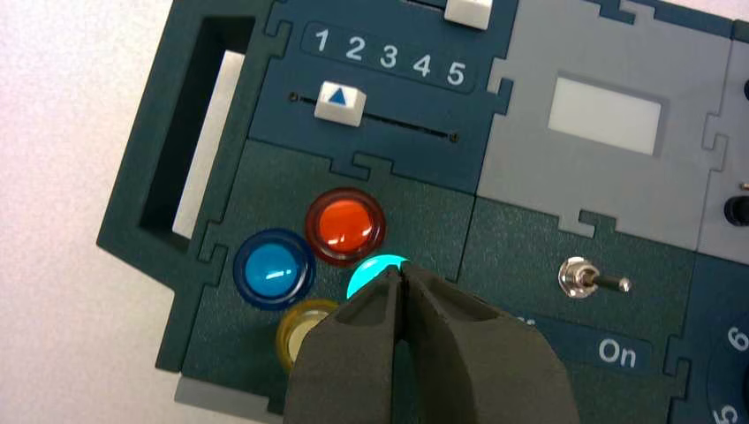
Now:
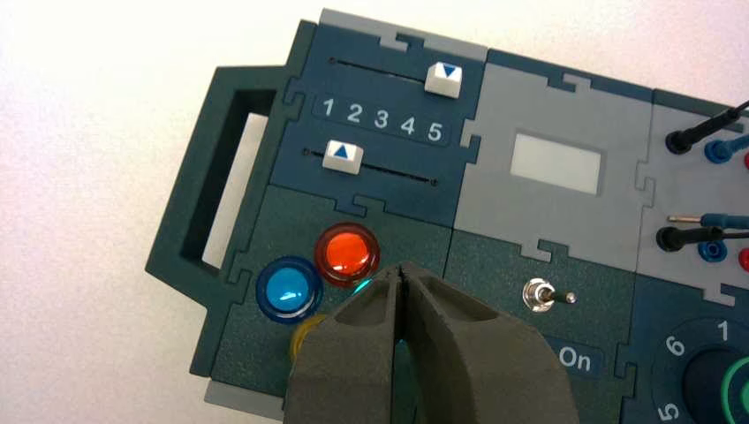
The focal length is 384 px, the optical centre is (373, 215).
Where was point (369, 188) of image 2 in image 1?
[373, 144]
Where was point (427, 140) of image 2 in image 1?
[447, 85]
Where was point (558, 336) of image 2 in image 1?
[599, 326]
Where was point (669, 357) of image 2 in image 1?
[731, 352]
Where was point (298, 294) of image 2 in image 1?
[284, 275]
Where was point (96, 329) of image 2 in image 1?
[61, 305]
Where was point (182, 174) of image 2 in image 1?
[138, 125]
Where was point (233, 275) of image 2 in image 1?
[205, 251]
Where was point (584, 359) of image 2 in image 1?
[628, 354]
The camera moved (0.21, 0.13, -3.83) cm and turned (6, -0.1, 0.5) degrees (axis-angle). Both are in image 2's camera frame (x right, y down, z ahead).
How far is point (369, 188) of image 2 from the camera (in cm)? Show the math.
In image 1: (373, 144)
Lens distortion: small
With the camera's turn undone = (373, 144) rotated by (-6, 0.1, -0.5) degrees = (373, 185)
Parallax in x = 373 - 369 = 4 px, too small to triangulate
Estimated depth ≈ 20.2 cm
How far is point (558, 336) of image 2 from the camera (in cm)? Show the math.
In image 1: (599, 326)
Lens distortion: small
With the camera's turn undone = (599, 326) rotated by (-6, 0.1, -0.5) degrees = (609, 369)
Parallax in x = 609 - 558 = 51 px
Pixels from centre = 609 - 373 = 236 px
Depth = (focal length · move right - pixels from centre · move ahead) / parallax = (384 · 0.21 - 236 · (-3.83)) / 51 = (80.64 - (-903.88)) / 51 = 984.52 / 51 = 19.3 cm
